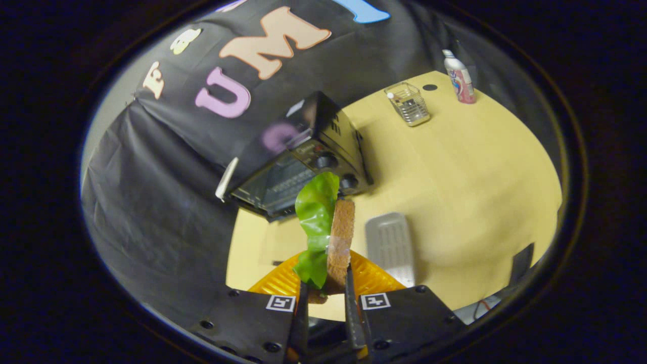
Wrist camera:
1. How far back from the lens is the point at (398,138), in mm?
Approximately 402 millimetres
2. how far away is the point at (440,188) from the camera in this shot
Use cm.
Approximately 26.9 centimetres
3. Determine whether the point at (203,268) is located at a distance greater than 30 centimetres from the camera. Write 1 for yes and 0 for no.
1
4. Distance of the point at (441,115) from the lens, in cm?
Approximately 34.3 centimetres
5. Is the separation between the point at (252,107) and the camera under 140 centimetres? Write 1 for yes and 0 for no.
1
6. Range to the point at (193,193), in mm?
Approximately 869 millimetres
